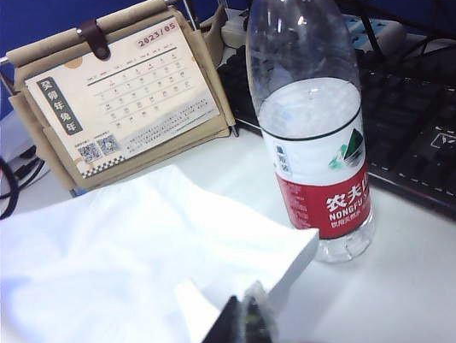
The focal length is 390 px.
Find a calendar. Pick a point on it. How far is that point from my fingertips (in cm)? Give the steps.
Where the fingertips would meet: pixel (241, 302), depth ≈ 9.6 cm
Calendar: pixel (120, 101), depth ≈ 40.7 cm
Ahead = object depth − fingertip depth = 40.7 − 9.6 = 31.1 cm
Right of the fingertips ≈ -15.5 cm
Down from the fingertips ≈ -8.9 cm
Total distance = √(ahead² + right² + down²) = √(31.1² + (-15.5)² + (-8.9)²) = 35.9 cm
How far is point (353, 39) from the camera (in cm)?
48.1
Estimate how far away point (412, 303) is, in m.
0.259
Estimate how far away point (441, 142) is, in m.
0.309
